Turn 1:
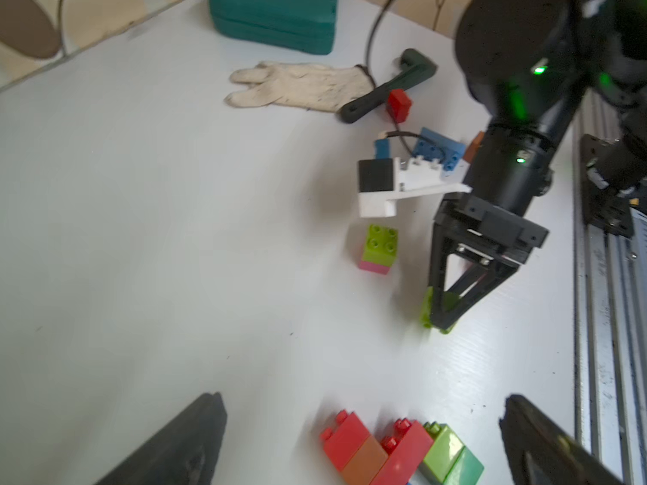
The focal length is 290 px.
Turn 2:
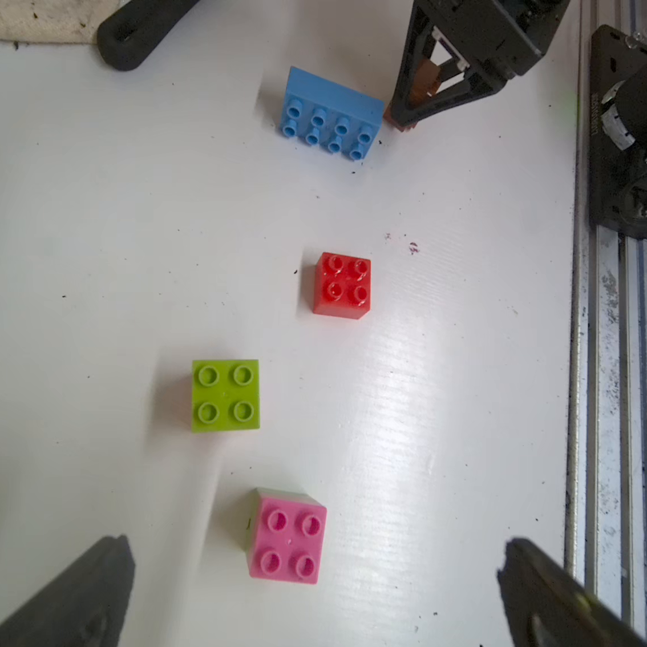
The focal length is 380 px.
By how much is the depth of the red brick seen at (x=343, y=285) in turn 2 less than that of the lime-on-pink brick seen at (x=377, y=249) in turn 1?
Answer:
2.1 in
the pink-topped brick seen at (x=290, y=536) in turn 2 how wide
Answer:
Approx. 1.3 in
